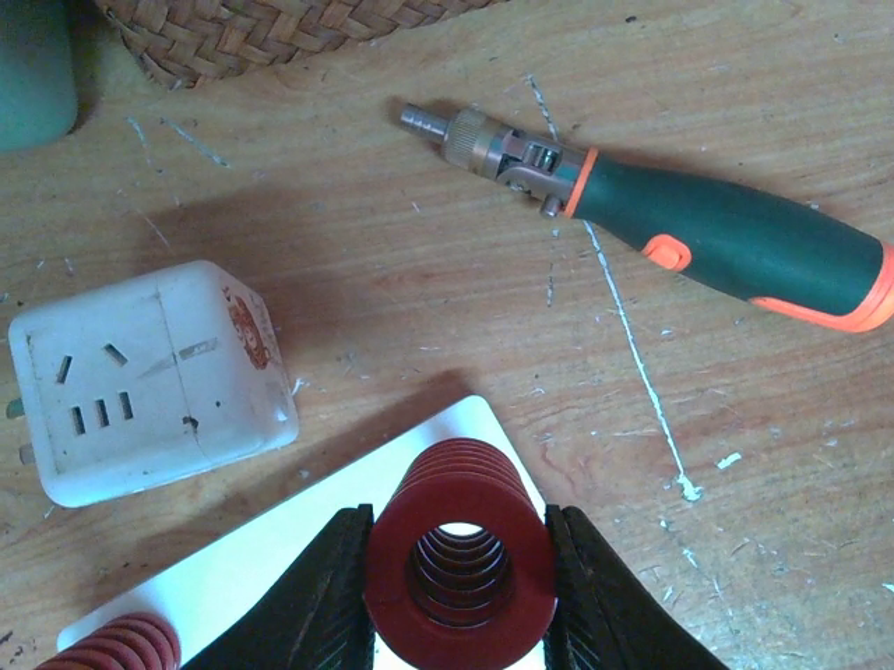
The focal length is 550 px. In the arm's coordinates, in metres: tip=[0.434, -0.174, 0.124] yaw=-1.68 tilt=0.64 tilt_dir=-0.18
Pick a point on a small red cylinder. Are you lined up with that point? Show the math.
Small red cylinder: at (454, 600)
Where the gripper would land if lowered straight down: (460, 532)
Error right in the image ≈ -0.001 m
Error up in the image ≈ -0.010 m
Image right, in the arm's axes = (cos(yaw), sin(yaw)) = (cos(-1.68), sin(-1.68)) = (-0.109, -0.994)
Image up, in the arm's axes = (-sin(yaw), cos(yaw)) = (0.994, -0.109)
Move = error right · image right + error up · image up = -0.001 · (-0.109, -0.994) + (-0.010) · (0.994, -0.109) = (-0.010, 0.002) m
New position = tip + move = (0.434, -0.174) + (-0.010, 0.002) = (0.424, -0.172) m
Distance to move = √((-0.010)² + 0.002²) = 0.010 m
Lined up (within 0.02 m)? 0.010 < 0.02, so yes
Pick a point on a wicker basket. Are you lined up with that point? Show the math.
Wicker basket: at (187, 42)
Where the gripper would land if lowered straight down: (460, 532)
Error right in the image ≈ -0.091 m
Error up in the image ≈ 0.152 m
Image right, in the arm's axes = (cos(yaw), sin(yaw)) = (cos(-1.68), sin(-1.68)) = (-0.109, -0.994)
Image up, in the arm's axes = (-sin(yaw), cos(yaw)) = (0.994, -0.109)
Move = error right · image right + error up · image up = -0.091 · (-0.109, -0.994) + 0.152 · (0.994, -0.109) = (0.161, 0.074) m
New position = tip + move = (0.434, -0.174) + (0.161, 0.074) = (0.595, -0.100) m
Distance to move = √(0.161² + 0.074²) = 0.177 m
Lined up (within 0.02 m)? 0.177 ≥ 0.02, so no
